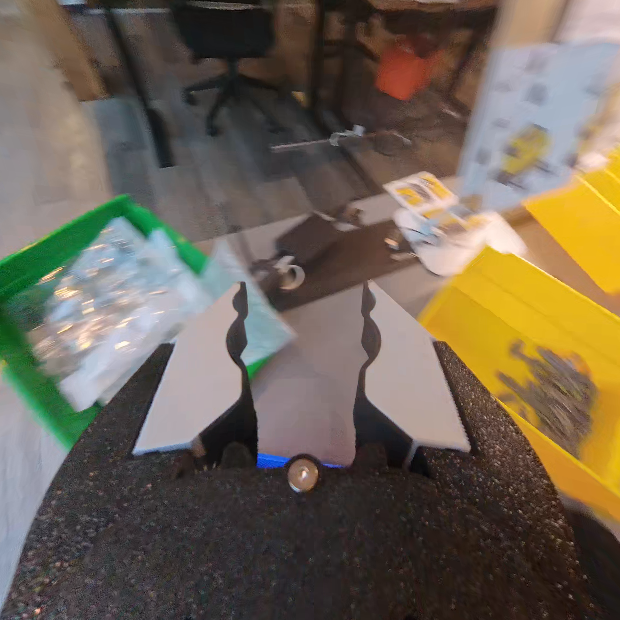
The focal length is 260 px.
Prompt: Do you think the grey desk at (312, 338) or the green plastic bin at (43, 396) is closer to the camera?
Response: The green plastic bin.

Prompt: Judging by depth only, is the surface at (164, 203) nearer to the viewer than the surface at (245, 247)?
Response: No.

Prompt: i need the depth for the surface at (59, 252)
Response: 33.0 cm.

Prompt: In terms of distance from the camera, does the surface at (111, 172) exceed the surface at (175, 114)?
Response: No.

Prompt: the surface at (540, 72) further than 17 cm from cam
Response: Yes.

